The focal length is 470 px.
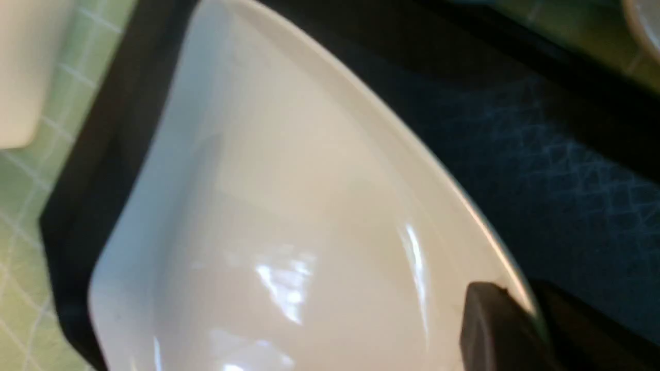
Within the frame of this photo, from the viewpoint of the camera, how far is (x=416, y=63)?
8.48 inches

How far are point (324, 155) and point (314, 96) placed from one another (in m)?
0.028

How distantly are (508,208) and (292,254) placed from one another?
102 millimetres

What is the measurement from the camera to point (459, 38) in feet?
0.684

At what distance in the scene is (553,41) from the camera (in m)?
0.196

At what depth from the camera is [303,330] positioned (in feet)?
0.724

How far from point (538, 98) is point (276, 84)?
0.394 ft

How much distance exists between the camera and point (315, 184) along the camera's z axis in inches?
8.77

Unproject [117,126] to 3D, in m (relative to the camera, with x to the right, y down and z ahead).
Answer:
(-0.131, -0.040, 0.276)

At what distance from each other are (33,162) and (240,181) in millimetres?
167

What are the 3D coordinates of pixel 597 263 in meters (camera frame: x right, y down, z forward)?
(0.107, 0.029, 0.195)

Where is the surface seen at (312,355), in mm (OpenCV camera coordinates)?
(-13, 75, 216)

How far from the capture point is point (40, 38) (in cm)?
30.1

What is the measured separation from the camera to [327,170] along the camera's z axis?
0.219 metres

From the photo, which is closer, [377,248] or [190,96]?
[377,248]

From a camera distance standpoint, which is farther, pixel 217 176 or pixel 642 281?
pixel 217 176

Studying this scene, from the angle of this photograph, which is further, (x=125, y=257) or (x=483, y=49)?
(x=125, y=257)

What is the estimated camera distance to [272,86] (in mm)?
231

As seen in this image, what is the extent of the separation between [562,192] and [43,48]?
318 millimetres

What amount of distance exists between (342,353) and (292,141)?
102 millimetres

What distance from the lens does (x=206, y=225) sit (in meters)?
0.259
